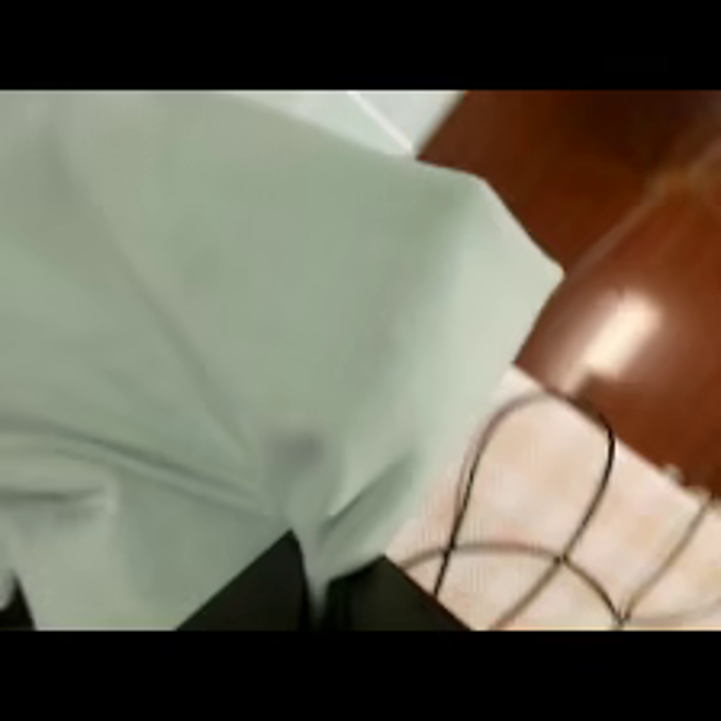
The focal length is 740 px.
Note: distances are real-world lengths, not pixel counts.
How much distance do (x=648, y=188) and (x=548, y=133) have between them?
0.113 meters

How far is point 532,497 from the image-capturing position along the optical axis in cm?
61.3

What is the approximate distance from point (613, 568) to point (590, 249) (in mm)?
297

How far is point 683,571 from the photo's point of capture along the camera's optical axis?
28.45 inches

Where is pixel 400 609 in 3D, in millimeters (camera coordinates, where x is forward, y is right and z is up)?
(140, 17, -40)

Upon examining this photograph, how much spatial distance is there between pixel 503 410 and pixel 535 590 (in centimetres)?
18.4

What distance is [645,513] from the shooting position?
672 mm

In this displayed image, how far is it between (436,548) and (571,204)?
28.4 cm

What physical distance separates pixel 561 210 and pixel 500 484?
21.6 cm

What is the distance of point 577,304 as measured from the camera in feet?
1.920

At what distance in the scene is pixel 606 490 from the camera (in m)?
0.644

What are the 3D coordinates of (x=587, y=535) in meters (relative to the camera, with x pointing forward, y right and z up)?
(0.651, 0.242, -0.119)

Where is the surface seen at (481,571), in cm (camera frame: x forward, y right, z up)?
(61.7, 14.1, -14.2)

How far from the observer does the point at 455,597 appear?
61.4 cm

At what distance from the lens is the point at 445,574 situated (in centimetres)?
60.0

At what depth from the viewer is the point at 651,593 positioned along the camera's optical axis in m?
0.714

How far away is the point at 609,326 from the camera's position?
60.7 cm

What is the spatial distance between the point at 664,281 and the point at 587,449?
154 mm
